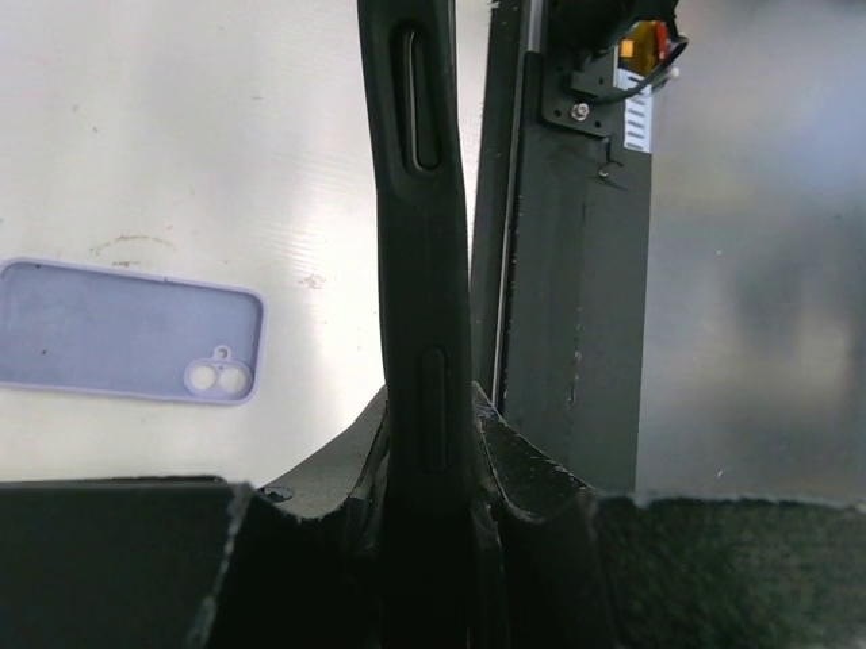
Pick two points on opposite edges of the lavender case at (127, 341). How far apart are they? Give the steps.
Real size ≈ 7.4 cm
Opposite edges: (123, 393), (134, 273)
Apparent size = √((134 − 123)² + (393 − 273)²) = 121 px
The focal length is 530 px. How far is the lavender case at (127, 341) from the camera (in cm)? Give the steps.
Distance = focal length × real size / apparent size = 530 × 7.4 / 121 = 32.4 cm
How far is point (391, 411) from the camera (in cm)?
7.6
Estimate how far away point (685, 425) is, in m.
0.454
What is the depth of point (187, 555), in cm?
3.2
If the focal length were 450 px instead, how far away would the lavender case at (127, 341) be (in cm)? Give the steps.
Distance = focal length × real size / apparent size = 450 × 7.4 / 121 = 27.5 cm
